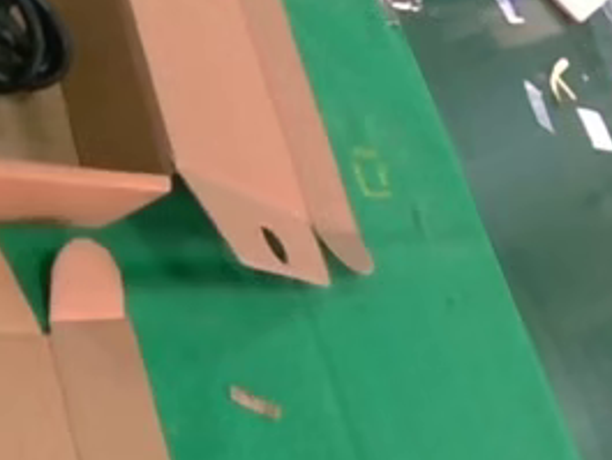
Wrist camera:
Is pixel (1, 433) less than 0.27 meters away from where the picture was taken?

no

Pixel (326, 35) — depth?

0.710 meters

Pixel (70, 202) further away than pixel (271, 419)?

no

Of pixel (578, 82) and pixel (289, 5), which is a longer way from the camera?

pixel (578, 82)

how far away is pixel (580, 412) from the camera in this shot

2.644 meters

